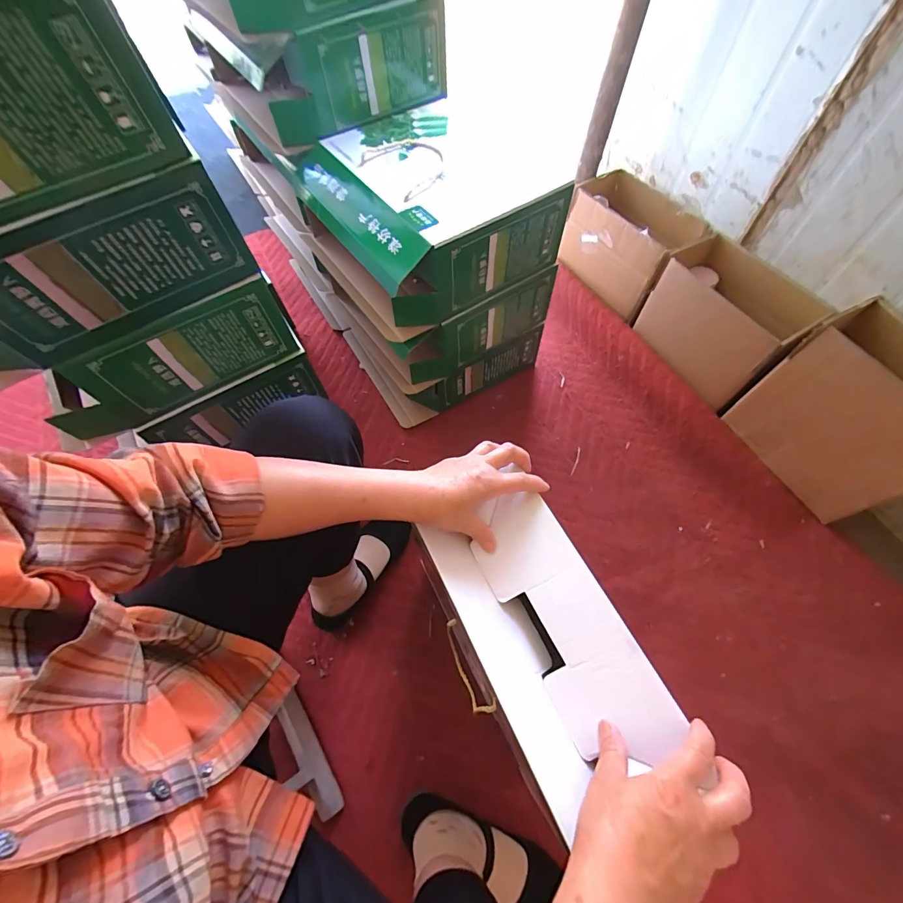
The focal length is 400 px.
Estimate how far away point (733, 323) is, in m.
0.738
